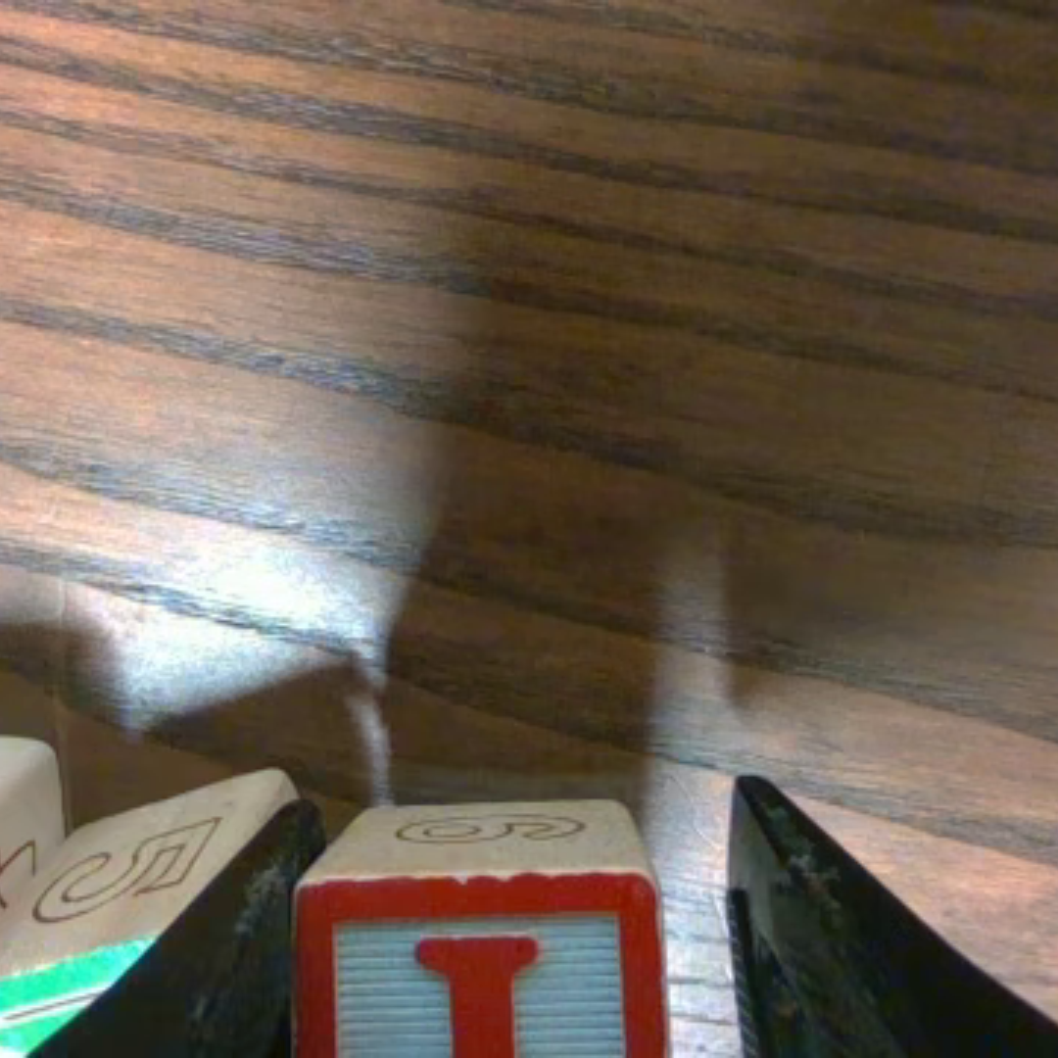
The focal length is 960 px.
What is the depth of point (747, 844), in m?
0.09
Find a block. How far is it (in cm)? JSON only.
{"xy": [477, 927], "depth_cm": 7.4}
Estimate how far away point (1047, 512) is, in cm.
10.3
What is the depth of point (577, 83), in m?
0.10
